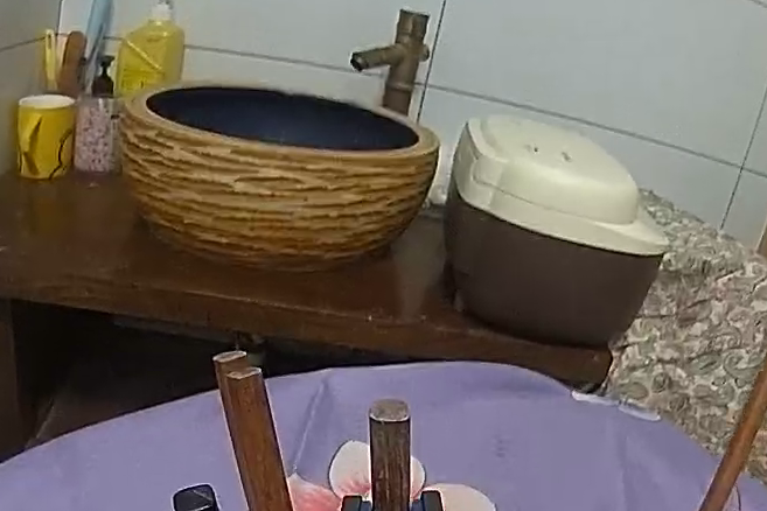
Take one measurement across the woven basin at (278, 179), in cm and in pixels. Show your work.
Real size ≈ 34.4 cm
Edges: (120, 158), (425, 200)
Size in pixels = √((425 - 120)² + (200 - 158)²) = 308 px
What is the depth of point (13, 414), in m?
0.767
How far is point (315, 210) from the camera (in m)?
0.707
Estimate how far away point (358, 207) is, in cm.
73.1
